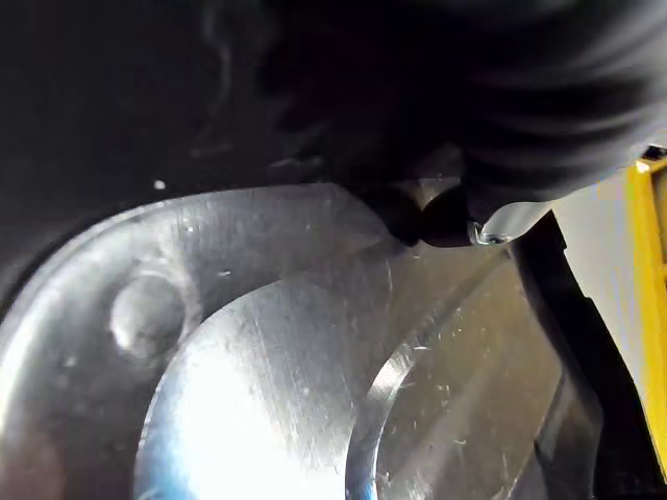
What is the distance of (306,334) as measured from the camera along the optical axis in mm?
94

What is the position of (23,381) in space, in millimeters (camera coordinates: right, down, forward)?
(-66, 25, 65)

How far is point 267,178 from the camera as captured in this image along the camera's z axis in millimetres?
94

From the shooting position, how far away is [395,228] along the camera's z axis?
0.115 metres

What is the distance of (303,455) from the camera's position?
3.47 inches

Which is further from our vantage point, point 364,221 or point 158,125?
point 364,221

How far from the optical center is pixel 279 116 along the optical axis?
8.2cm

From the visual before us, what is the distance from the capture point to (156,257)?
7.9 centimetres

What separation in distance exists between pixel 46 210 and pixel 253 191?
0.152 ft

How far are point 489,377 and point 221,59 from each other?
0.493 feet

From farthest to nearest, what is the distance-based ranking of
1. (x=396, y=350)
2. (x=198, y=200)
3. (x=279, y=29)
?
1. (x=396, y=350)
2. (x=198, y=200)
3. (x=279, y=29)

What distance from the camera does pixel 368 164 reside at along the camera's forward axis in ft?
0.327

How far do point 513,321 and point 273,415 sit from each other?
12.7cm

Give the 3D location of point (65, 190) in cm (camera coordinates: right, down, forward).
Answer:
(-5.6, -1.4, 6.4)

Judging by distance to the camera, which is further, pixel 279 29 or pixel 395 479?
pixel 395 479

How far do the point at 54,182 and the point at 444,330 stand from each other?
0.422 feet

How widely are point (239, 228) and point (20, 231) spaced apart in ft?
0.146

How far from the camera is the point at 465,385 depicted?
0.131 m

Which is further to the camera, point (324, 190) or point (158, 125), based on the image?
point (324, 190)

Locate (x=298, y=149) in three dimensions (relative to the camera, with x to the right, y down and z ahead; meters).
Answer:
(-0.012, -0.032, 0.090)

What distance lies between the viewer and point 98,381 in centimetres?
7.2

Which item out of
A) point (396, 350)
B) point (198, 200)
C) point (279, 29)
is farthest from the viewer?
point (396, 350)
